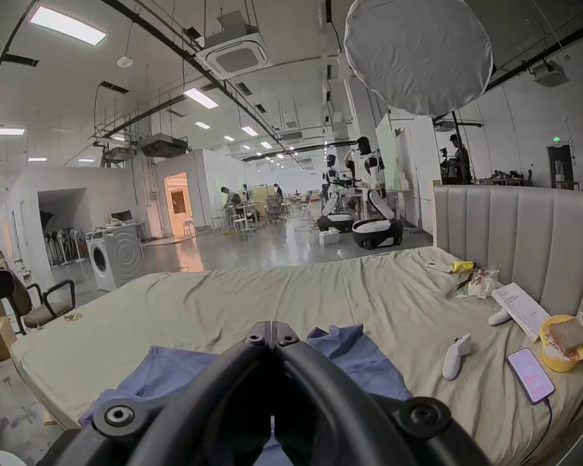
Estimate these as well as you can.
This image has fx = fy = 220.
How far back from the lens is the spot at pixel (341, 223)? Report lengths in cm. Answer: about 406.7 cm
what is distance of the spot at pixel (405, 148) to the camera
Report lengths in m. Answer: about 3.463 m
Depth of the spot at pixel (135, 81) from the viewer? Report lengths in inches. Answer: about 171.2 in
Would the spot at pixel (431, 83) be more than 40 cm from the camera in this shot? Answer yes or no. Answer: yes
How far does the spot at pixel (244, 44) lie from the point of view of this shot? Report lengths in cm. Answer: about 243.6 cm
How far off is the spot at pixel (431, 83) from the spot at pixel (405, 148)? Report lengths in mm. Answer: about 2965 mm
